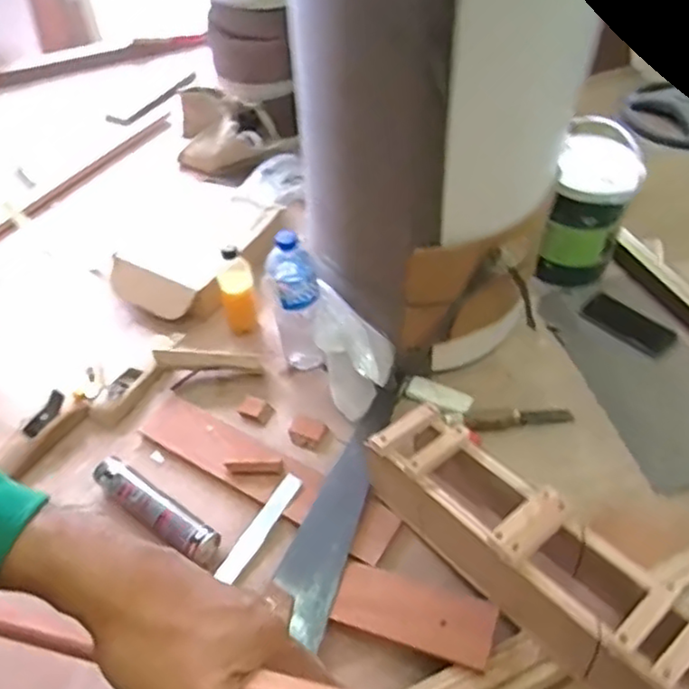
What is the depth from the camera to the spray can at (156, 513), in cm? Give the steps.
Edge pixels: (96, 466), (216, 557)
Physical size across the view ~ 21.5 cm
Apparent size = sqrt((216 - 96)**2 + (557 - 466)**2) = 151 px
Focal length ~ 660 px
Distance = focal length * physical size / apparent size = 660 * 21.5 / 151 = 94.0 cm
